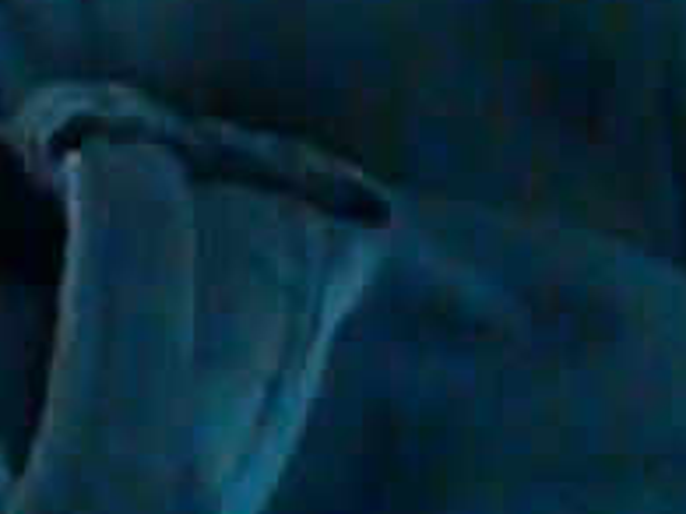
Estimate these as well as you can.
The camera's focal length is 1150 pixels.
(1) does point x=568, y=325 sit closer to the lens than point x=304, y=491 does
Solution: no
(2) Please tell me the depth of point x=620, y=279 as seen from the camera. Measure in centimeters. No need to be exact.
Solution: approx. 28 centimeters
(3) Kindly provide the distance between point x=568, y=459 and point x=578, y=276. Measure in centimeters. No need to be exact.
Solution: approx. 4 centimeters
